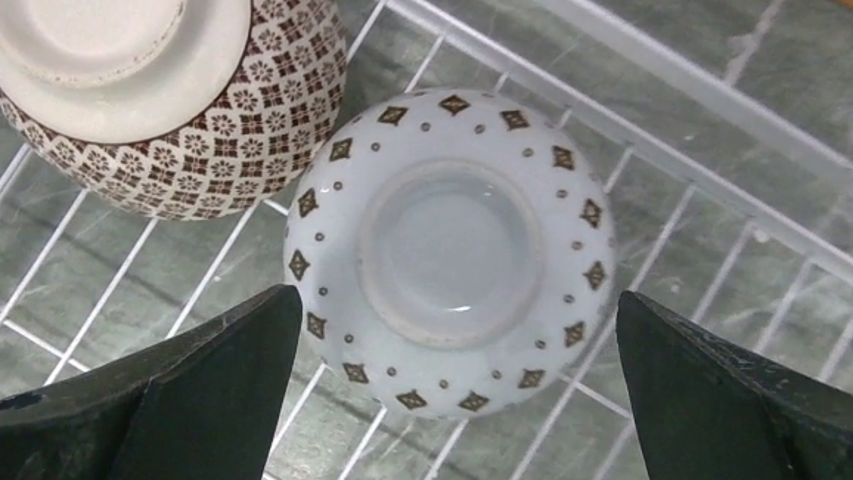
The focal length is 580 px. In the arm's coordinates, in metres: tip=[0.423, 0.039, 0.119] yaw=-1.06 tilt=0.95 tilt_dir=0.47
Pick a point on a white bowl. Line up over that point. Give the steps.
White bowl: pixel (449, 251)
Where the gripper would land: (466, 305)
Offset right in the image ≈ -0.004 m
Offset up in the image ≈ 0.014 m
Image right, in the arm's axes = (cos(yaw), sin(yaw)) = (cos(-1.06), sin(-1.06)) = (0.489, -0.872)
Image up, in the arm's axes = (-sin(yaw), cos(yaw)) = (0.872, 0.489)
Move = offset right × image right + offset up × image up = -0.004 × (0.489, -0.872) + 0.014 × (0.872, 0.489) = (0.010, 0.010) m
New position = tip + move = (0.423, 0.039) + (0.010, 0.010) = (0.433, 0.049) m
Length of the move = √(0.010² + 0.010²) = 0.014 m
Lined up already (within 0.02 m)? 0.014 < 0.02, so yes
